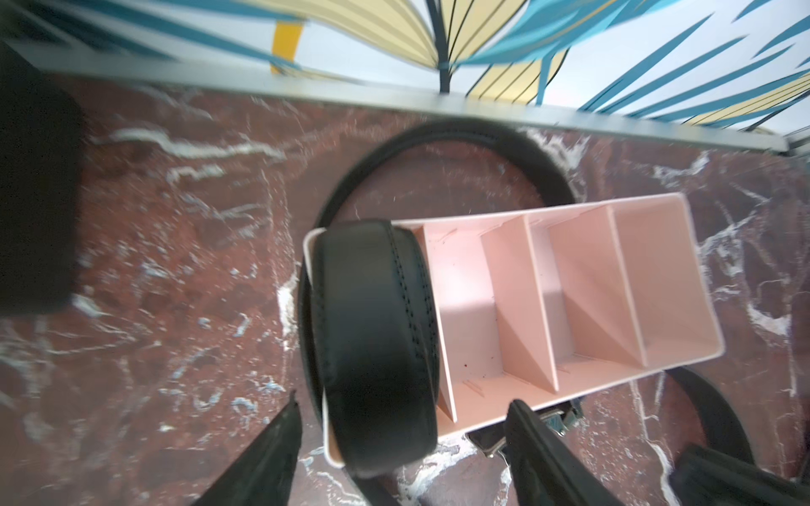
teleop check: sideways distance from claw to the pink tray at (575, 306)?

15.1 cm right

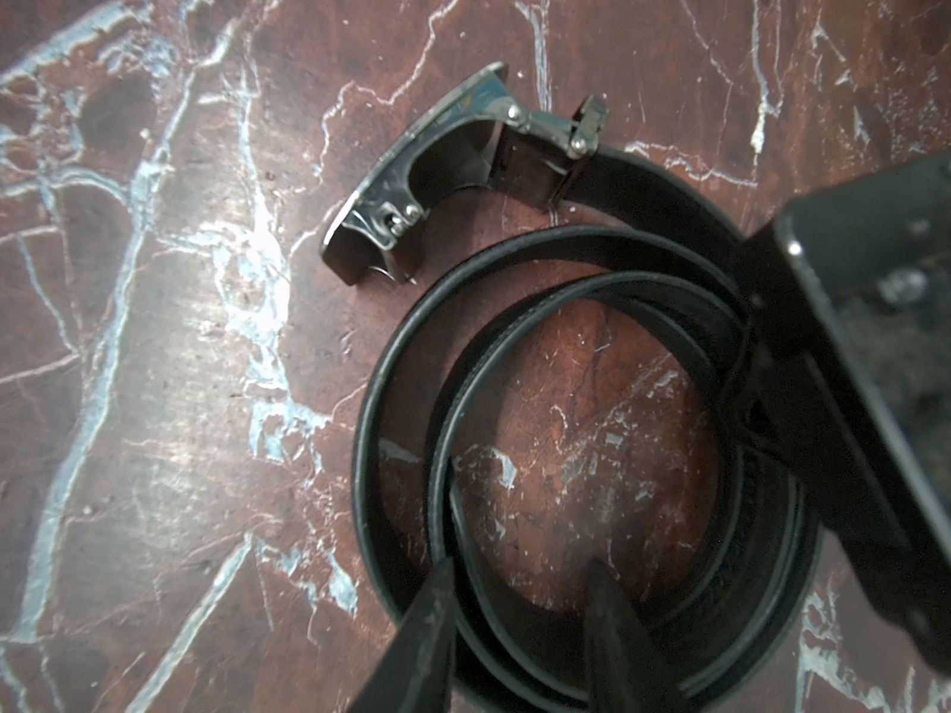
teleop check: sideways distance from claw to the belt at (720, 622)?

6.6 cm right

